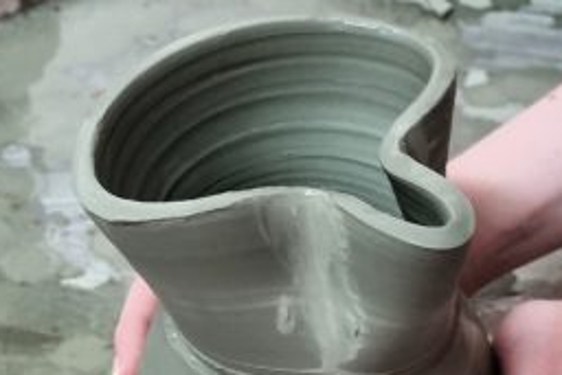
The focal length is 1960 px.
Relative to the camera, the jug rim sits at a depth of 59.0cm.
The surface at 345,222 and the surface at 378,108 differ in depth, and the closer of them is the surface at 345,222.
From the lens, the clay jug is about 61.6cm away.
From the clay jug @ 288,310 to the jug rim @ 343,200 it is 4.5cm.
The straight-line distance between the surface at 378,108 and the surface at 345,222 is 11.2cm.
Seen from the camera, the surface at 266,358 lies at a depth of 62.8cm.
